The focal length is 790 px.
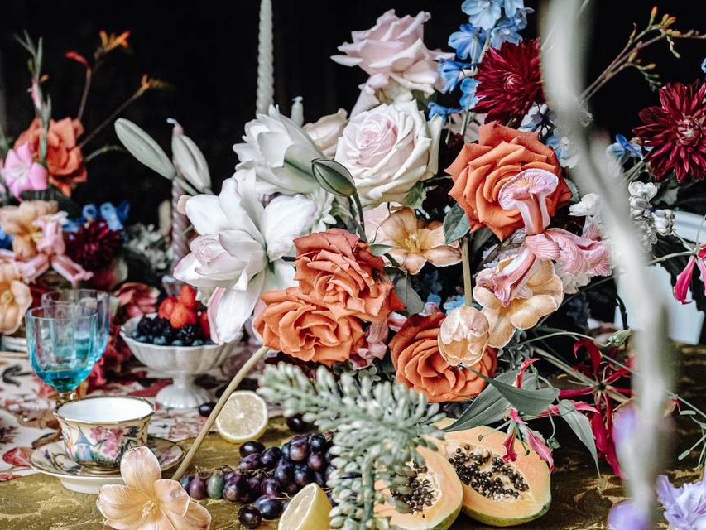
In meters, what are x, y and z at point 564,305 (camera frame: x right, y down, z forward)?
(0.26, 0.05, 0.97)

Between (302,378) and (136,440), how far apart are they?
0.47 m

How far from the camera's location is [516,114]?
2.54 feet

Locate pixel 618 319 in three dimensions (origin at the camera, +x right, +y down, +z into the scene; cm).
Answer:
(56, 12, 166)

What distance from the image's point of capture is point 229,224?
0.83m

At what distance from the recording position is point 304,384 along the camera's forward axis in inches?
16.6

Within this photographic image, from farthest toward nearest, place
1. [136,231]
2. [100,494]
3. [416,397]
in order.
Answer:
1. [136,231]
2. [100,494]
3. [416,397]

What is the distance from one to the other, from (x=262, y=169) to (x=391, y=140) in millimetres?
145

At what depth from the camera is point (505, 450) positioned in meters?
0.77

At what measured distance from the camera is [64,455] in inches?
33.4

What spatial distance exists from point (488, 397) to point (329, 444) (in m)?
0.19

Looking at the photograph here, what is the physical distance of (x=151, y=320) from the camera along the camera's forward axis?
1116 millimetres

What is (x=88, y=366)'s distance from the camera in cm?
105

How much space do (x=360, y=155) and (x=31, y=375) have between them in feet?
2.40

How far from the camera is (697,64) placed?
329 centimetres

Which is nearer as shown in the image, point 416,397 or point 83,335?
point 416,397

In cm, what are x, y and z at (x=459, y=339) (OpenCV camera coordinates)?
(10, 7, 72)

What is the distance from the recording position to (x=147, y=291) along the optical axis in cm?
133

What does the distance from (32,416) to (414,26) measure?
711mm

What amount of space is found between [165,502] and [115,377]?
605 millimetres

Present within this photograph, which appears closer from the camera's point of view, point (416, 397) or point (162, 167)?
point (416, 397)

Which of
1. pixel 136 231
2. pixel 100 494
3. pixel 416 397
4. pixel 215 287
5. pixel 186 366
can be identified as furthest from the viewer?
pixel 136 231

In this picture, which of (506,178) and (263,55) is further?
(263,55)
